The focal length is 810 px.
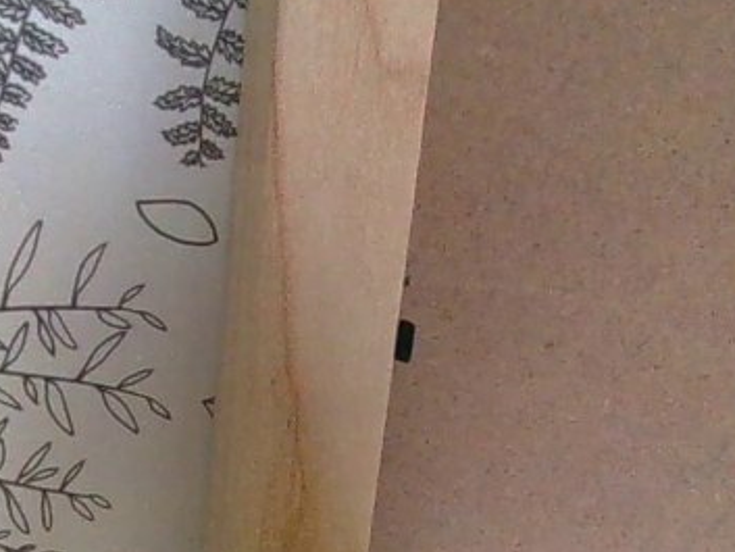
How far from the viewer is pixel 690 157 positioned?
0.10 m

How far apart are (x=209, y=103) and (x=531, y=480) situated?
0.06 metres

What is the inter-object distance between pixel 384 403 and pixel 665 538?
0.166 ft

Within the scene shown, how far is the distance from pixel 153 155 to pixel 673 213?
0.06 metres

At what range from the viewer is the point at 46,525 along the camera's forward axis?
0.09m

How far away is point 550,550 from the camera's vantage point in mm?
105

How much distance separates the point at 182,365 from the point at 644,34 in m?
0.06

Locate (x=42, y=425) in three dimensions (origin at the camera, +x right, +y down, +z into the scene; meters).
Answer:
(-0.036, 0.016, 0.085)

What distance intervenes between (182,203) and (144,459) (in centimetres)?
2.9

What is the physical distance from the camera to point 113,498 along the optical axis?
0.09 metres

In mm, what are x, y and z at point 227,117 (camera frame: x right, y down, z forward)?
(-15, -17, 88)

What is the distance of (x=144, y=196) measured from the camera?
0.09 meters

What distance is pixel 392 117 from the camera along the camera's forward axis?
0.267ft

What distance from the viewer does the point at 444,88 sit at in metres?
0.09

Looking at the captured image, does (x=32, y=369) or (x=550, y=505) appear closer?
(x=32, y=369)

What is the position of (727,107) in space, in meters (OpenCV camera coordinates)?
(0.042, -0.020, 0.104)

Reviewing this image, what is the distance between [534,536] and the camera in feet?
0.34

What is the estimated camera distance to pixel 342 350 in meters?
0.08
